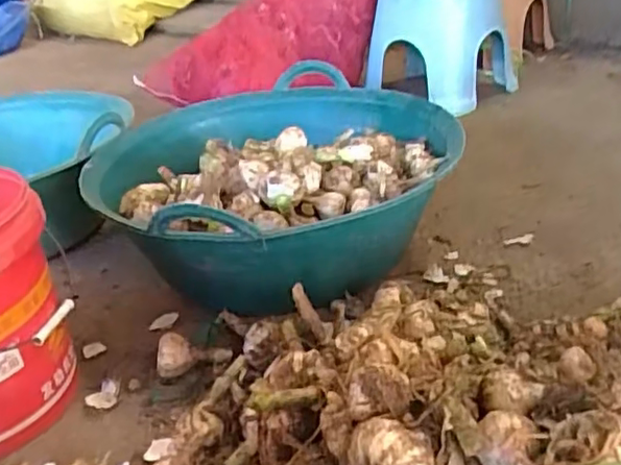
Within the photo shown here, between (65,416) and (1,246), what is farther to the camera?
(65,416)

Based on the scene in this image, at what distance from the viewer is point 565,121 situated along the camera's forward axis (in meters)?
1.541

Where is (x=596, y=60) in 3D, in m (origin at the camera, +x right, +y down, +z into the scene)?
(0.832, -0.500, 1.901)

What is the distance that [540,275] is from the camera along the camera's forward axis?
930 mm

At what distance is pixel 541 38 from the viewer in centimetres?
202.8

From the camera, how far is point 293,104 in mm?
1208

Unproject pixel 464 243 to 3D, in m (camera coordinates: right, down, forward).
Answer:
(0.246, 0.017, 1.035)

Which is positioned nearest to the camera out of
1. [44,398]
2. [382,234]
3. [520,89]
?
[44,398]

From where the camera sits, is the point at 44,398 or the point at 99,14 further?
the point at 99,14

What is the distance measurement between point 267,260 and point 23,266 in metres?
0.276

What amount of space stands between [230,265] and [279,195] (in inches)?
4.46

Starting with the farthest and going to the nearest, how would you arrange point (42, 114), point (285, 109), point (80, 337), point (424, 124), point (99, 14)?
point (99, 14)
point (42, 114)
point (285, 109)
point (424, 124)
point (80, 337)

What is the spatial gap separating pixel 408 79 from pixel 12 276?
53.05 inches

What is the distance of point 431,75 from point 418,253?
0.811 meters

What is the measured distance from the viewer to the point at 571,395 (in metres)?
0.483

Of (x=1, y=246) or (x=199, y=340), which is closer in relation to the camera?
(x=1, y=246)

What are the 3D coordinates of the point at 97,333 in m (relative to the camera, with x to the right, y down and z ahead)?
(-0.303, 0.143, 0.909)

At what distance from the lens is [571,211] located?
1.086m

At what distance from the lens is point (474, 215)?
3.664ft

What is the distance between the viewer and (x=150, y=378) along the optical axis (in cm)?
79.9

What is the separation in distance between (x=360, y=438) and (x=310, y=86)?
88.3 cm

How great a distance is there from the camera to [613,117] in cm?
151.1

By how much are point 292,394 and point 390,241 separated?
1.103 feet
